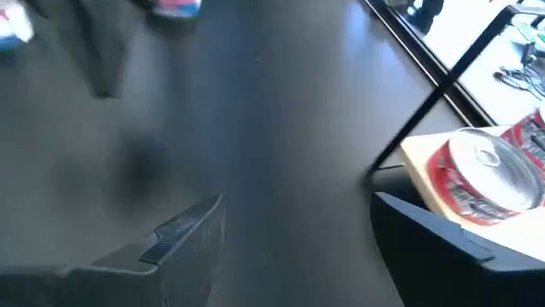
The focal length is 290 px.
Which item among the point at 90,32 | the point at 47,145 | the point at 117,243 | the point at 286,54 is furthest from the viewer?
the point at 286,54

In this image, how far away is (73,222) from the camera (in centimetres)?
21.7

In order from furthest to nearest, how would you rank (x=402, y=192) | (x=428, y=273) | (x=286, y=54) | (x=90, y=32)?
(x=286, y=54), (x=402, y=192), (x=90, y=32), (x=428, y=273)

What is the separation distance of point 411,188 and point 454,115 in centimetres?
18.4

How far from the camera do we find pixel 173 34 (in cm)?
38.3

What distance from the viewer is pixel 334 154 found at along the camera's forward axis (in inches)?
12.64

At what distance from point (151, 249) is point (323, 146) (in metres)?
0.275

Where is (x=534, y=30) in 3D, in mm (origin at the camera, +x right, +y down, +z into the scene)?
(2688, -1264, 2944)

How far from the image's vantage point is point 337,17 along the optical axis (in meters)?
0.525

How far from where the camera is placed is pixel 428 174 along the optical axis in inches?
10.59

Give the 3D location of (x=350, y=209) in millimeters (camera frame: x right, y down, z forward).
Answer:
(76, 55, 282)

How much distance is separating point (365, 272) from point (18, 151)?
308 millimetres

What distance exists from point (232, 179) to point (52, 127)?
16.9 centimetres

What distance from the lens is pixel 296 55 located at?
0.421 m

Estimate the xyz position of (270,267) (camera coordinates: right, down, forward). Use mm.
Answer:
(-2, 91, 231)

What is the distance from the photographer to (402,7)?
1.858ft

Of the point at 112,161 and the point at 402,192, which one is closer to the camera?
the point at 112,161

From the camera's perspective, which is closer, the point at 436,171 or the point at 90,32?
the point at 90,32

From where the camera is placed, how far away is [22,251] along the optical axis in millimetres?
198

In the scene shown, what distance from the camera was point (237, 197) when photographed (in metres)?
0.263

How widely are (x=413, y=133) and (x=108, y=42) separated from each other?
13.88 inches

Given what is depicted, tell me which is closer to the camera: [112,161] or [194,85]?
[112,161]

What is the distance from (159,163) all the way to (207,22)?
24.9 cm
